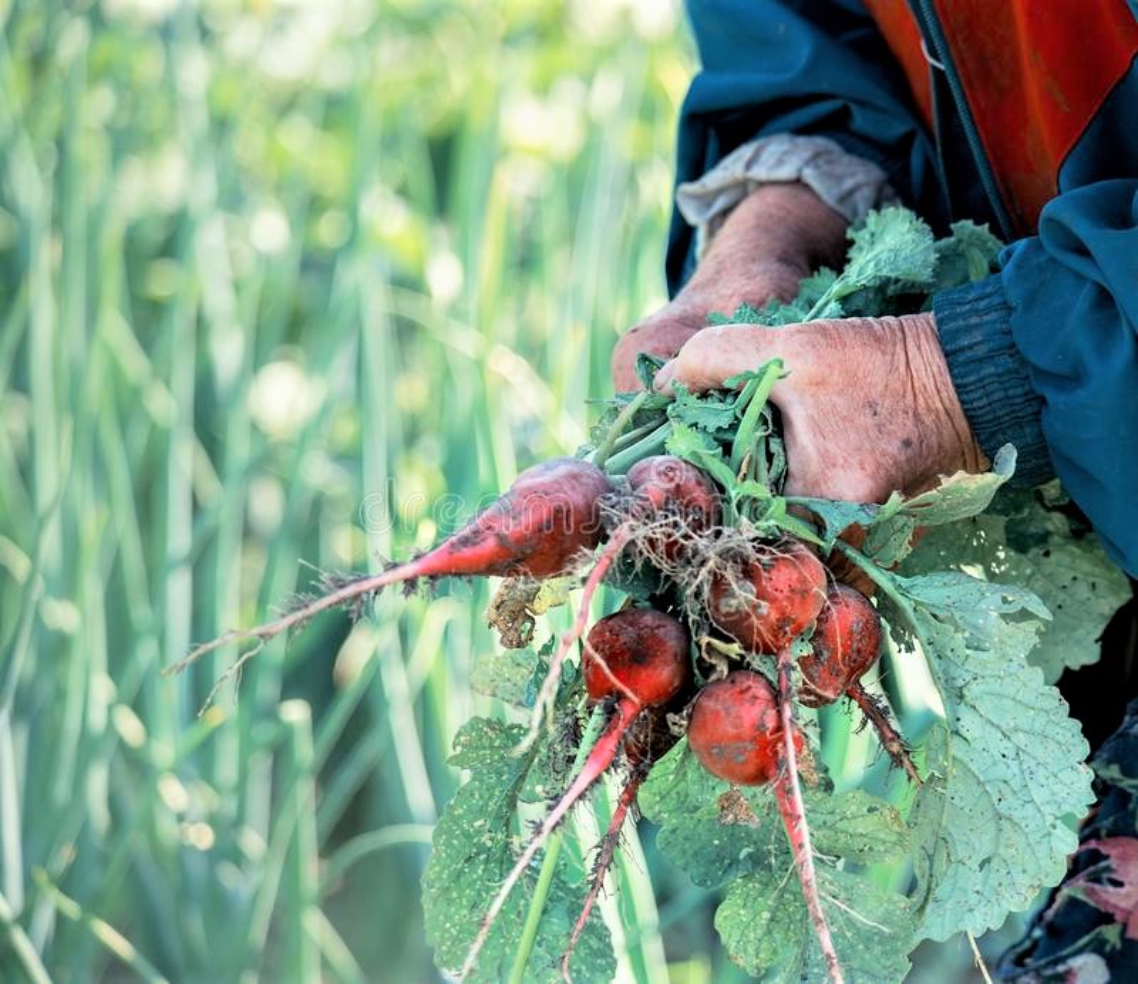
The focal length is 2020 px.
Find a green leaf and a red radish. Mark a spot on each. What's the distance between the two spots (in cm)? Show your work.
Green leaf: pixel (993, 779), depth ≈ 72.0 cm
Red radish: pixel (481, 548), depth ≈ 72.5 cm
Gap across the image ≈ 20.0 cm
Depth gap = 72.5 - 72.0 = 0.5 cm
Total distance = √(gap across the image² + depth gap²) = √(20.0² + 0.5²) = 20.0 cm
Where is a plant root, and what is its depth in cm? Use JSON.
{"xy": [571, 637], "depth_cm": 66.9}
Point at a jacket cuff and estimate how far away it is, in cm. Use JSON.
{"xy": [992, 376], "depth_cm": 75.3}
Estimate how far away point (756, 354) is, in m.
0.748
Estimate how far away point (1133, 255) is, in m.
0.709
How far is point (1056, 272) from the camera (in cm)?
74.3
